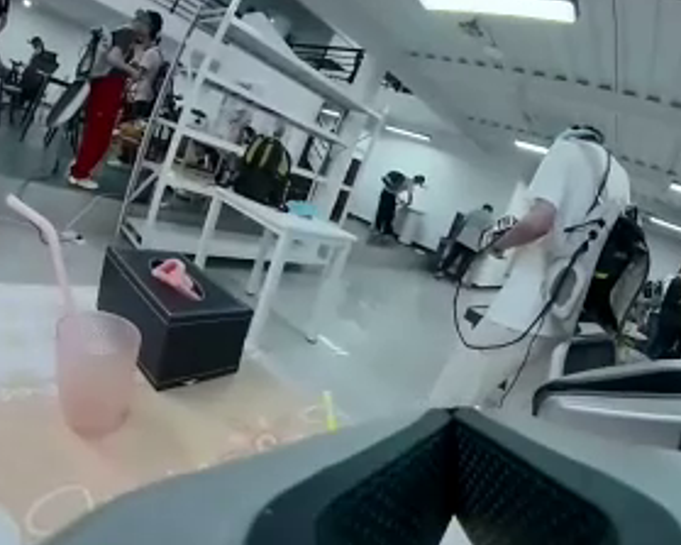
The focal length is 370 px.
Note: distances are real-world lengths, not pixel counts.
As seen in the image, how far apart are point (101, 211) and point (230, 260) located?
1.142 meters

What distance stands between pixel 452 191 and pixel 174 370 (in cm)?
454.3

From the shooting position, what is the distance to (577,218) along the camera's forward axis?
1.001 m

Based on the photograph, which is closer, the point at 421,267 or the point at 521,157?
the point at 521,157

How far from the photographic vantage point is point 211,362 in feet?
1.560

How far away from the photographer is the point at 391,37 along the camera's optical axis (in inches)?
150.73

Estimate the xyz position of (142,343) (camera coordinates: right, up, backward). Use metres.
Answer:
(-0.237, -0.085, -0.438)

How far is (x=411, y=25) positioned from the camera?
3.363m

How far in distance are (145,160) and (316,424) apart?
129.43 inches

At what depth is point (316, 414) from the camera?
0.489 m

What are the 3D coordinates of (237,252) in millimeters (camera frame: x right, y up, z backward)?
(-847, 152, -3101)

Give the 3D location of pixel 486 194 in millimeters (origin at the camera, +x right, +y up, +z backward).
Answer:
(1798, 973, -4258)

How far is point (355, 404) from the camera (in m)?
1.958

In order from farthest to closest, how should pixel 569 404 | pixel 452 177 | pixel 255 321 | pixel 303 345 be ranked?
pixel 452 177 > pixel 303 345 > pixel 255 321 > pixel 569 404

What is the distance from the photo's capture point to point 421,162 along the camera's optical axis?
476.9 cm

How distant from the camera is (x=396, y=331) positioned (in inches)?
123.03

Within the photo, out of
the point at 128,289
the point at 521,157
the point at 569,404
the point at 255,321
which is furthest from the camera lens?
the point at 521,157

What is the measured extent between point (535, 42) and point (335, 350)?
3096 millimetres

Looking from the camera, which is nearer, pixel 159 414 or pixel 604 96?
pixel 159 414

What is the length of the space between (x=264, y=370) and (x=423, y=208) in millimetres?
4490

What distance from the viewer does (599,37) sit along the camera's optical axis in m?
2.060

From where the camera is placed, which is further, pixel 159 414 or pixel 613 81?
pixel 613 81

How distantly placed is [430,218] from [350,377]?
3056mm
